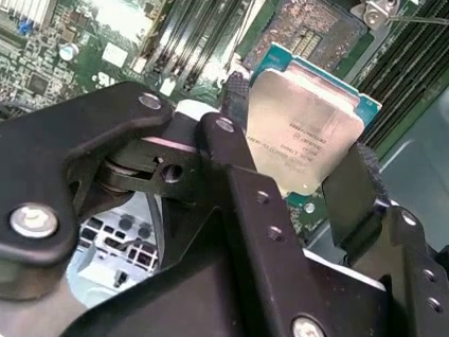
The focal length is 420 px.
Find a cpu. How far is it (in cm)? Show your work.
Location: (299, 130)
Opposite edges: (249, 98), (343, 155)
Apparent size = sqrt((343 - 249)^2 + (155 - 98)^2) = 110 px
Actual size: about 4.0 cm
Distance = focal length * actual size / apparent size = 420 * 4.0 / 110 = 15.3 cm
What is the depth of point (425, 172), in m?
0.246
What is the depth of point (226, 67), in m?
0.258
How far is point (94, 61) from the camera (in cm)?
26.2
